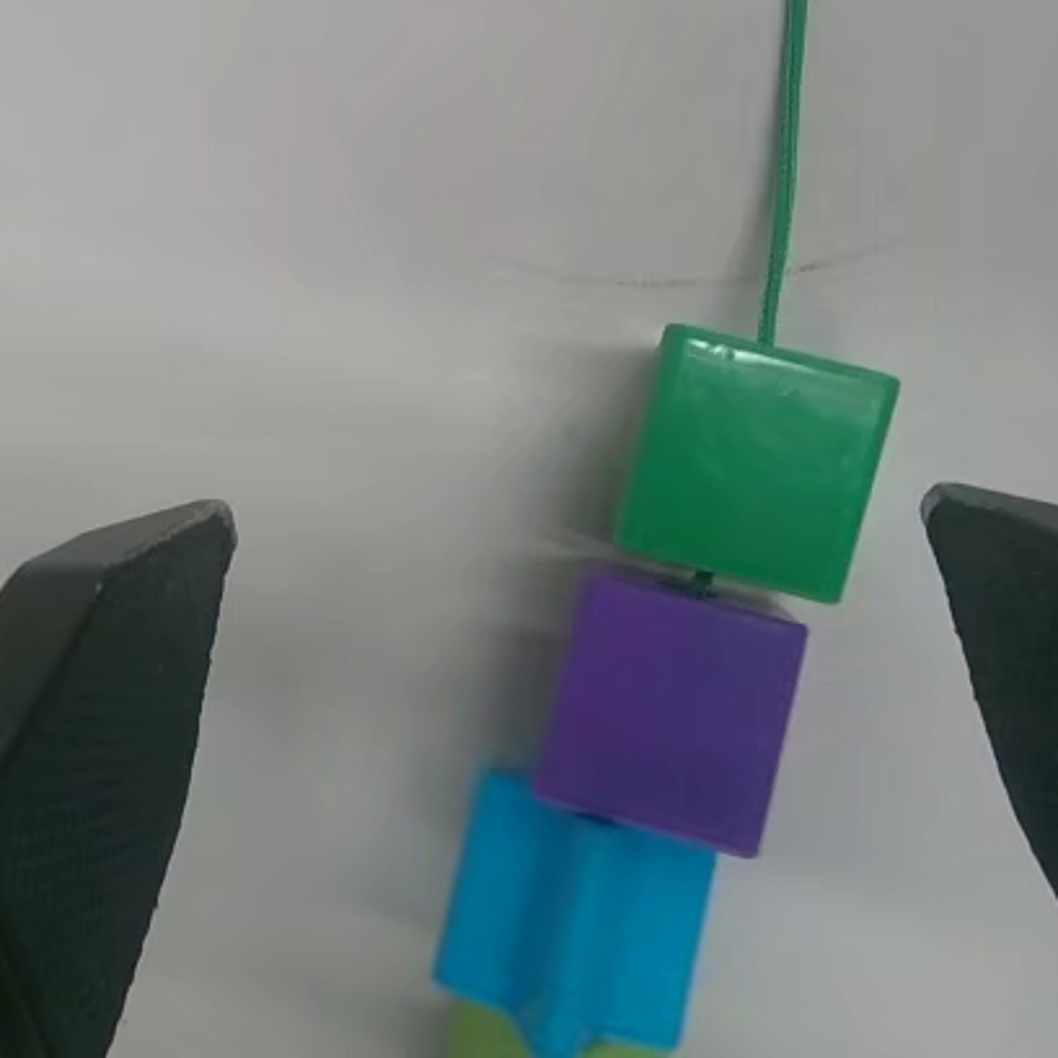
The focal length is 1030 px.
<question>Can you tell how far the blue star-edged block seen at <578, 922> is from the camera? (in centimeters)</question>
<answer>roughly 13.0 centimeters</answer>
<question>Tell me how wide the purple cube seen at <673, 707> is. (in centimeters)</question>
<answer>roughly 2.8 centimeters</answer>
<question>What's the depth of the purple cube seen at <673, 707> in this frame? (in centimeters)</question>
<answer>roughly 12.7 centimeters</answer>
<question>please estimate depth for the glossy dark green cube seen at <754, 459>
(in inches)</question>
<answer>roughly 4.9 inches</answer>
